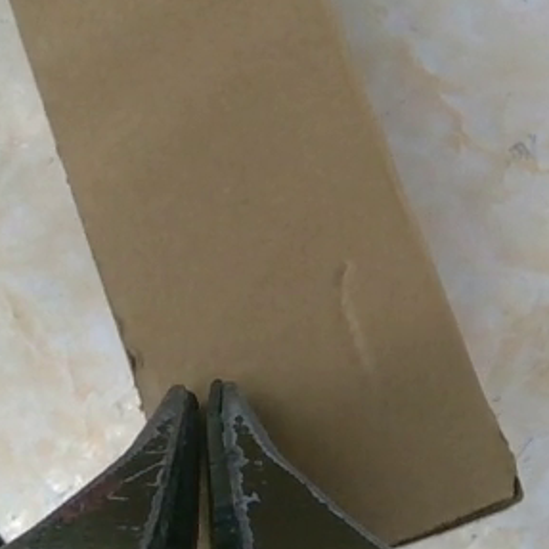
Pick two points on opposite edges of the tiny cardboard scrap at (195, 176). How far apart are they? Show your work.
Actual size ≈ 6.6 cm
Opposite edges: (82, 222), (368, 107)
Apparent size = √((368 − 82)² + (222 − 107)²) = 308 px
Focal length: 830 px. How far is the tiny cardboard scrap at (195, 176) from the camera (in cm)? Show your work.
Depth = focal length × actual size / apparent size = 830 × 6.6 / 308 = 17.8 cm
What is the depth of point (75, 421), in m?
0.343
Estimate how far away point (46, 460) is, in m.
0.342
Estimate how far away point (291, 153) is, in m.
0.174
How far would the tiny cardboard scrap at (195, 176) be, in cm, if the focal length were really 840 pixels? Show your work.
Depth = focal length × actual size / apparent size = 840 × 6.6 / 308 = 18.0 cm
